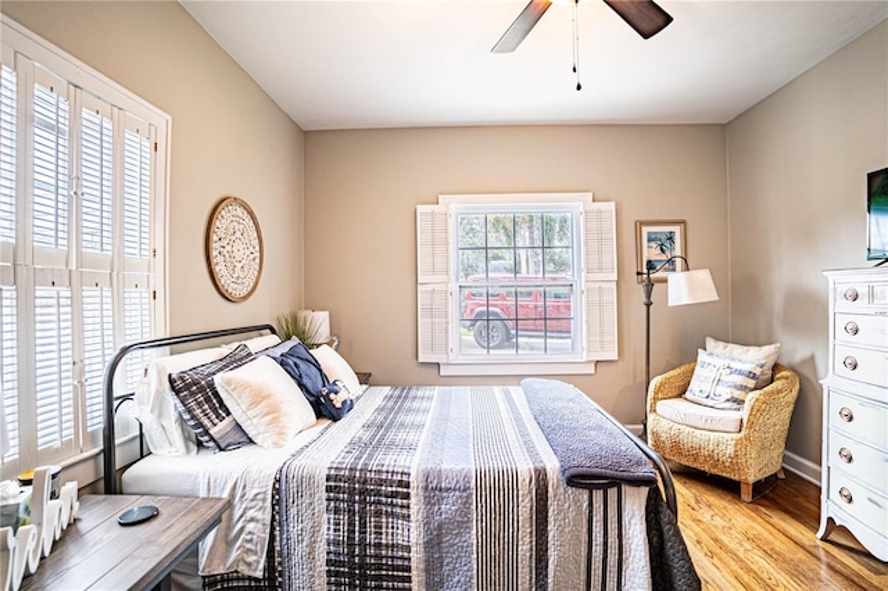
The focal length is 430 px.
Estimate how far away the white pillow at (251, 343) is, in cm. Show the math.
Opposite edges: (224, 348), (278, 335)
Physical span ≈ 33.4 cm
Span in pixels = √((278 - 224)² + (348 - 335)²) = 56 px
Depth = focal length × physical span / span in pixels = 430 × 33.4 / 56 = 256.5 cm
